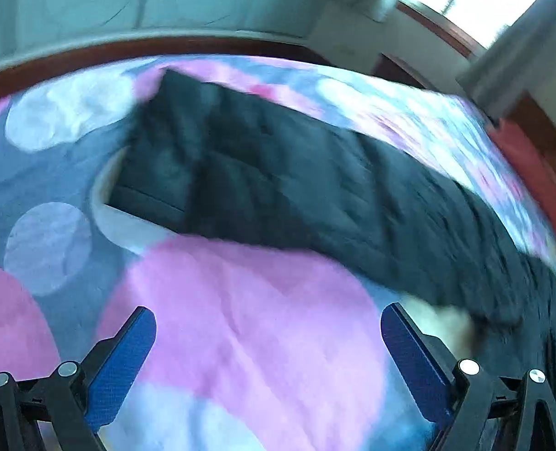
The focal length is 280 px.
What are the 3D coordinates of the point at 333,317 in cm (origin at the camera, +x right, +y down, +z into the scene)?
(3.1, 5.1, 15.0)

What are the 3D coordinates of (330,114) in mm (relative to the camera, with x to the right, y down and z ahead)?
(55, -117, 276)

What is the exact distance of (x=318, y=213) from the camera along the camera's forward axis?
0.16 metres

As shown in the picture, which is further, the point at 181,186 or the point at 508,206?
the point at 508,206

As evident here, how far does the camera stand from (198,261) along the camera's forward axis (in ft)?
0.47

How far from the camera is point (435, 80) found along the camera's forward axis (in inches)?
56.86

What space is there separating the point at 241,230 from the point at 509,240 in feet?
1.02

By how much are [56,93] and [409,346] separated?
0.29m

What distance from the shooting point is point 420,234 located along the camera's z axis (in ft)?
0.65

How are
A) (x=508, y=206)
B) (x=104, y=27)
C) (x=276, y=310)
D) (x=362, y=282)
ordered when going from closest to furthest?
(x=276, y=310)
(x=362, y=282)
(x=508, y=206)
(x=104, y=27)

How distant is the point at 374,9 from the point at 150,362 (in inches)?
84.52

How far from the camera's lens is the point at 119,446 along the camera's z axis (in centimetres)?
7.5

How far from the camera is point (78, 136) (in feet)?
0.50

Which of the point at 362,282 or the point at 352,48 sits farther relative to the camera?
the point at 352,48

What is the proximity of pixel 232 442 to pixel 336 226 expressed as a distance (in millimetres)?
128

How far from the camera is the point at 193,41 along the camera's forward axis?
1.45m

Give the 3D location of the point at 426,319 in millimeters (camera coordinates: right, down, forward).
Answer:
(110, 68, 178)

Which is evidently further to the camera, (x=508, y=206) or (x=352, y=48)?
(x=352, y=48)

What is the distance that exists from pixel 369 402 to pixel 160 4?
1.82 metres

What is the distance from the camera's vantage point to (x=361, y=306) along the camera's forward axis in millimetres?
162

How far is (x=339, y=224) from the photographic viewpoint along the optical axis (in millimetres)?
165

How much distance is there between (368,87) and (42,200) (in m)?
0.46

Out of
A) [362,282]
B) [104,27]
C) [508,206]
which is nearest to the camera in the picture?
[362,282]
